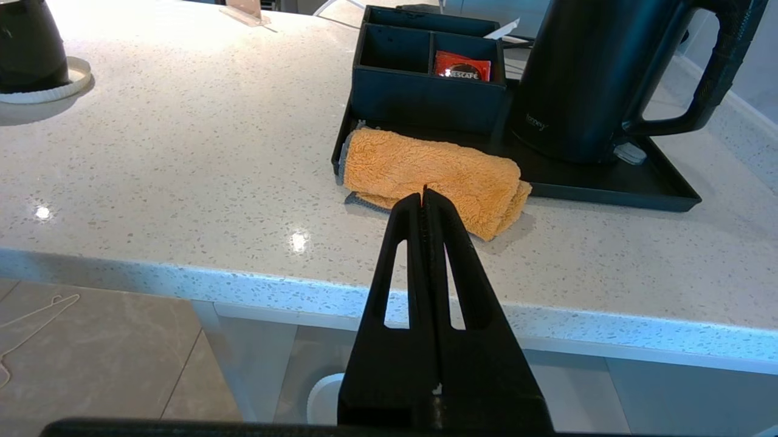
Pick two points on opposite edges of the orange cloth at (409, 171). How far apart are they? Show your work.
Physical size ≈ 15.2 cm
Edges: (347, 152), (522, 207)
Apparent size = √((522 − 347)² + (207 − 152)²) = 183 px
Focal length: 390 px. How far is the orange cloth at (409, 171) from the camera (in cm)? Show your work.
Distance from the camera = focal length × physical size ÷ apparent size = 390 × 15.2 ÷ 183 = 32.4 cm
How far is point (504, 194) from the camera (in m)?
0.314
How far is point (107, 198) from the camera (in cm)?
32.1
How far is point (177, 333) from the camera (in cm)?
112.0
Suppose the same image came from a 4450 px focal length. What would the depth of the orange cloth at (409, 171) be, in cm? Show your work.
Distance from the camera = focal length × physical size ÷ apparent size = 4450 × 15.2 ÷ 183 = 369.6 cm
